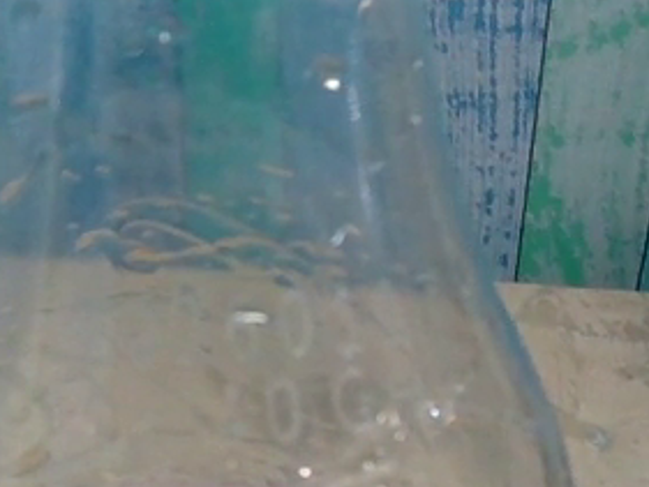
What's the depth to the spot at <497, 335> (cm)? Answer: Along the camera's viewing axis, the spot at <497, 335> is 50.3 centimetres out.
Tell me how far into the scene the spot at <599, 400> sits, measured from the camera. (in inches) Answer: The distance from the camera to the spot at <599, 400> is 18.6 inches.
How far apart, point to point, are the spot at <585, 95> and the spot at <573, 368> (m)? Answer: Measured point to point, the spot at <585, 95> and the spot at <573, 368> are 0.204 metres apart.
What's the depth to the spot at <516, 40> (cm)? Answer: The range from the camera to the spot at <516, 40> is 61.8 centimetres.
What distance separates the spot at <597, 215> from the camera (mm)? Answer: The distance from the camera to the spot at <597, 215> is 652 millimetres.
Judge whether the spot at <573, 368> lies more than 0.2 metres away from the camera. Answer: Yes
